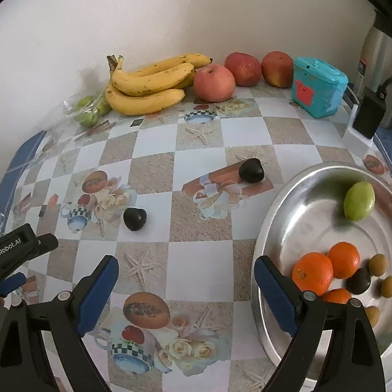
> Camera distance of the steel bowl at <273, 211>? Roughly is fine.
154 mm.
> Looking at this photo, what's the depth of point <156, 325>? Roughly is fine.
148 mm.
> What's nearer the camera in this picture, point <253, 343> or point <65, 223>?
Point <253, 343>.
> Camera-to-teal box at <318, 86> range? Roughly is fine.
195 mm.
> What's the range from the camera to point <97, 174>? Roughly is fine.
263 mm.
> how about point <295, 280>, is it farther than 60 mm from the camera
Yes.
> Estimate depth: point <236, 189>. Roughly is fine.
207 mm.
> From where this photo was taken, how far away is point <105, 164>? Roughly is fine.
270 mm.
